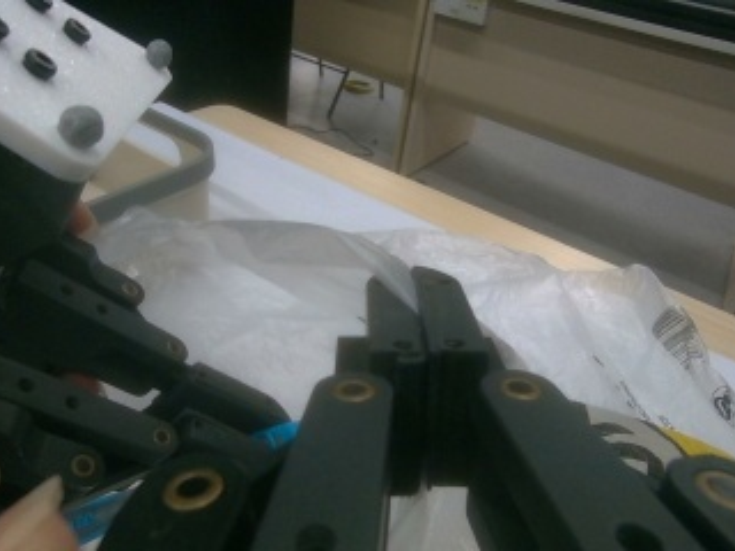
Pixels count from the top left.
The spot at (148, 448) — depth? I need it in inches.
3.7 in
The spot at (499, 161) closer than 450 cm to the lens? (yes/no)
yes
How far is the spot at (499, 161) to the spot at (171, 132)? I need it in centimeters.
205.6 cm
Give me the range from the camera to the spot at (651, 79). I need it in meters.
1.346 m
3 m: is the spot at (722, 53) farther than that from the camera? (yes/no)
no
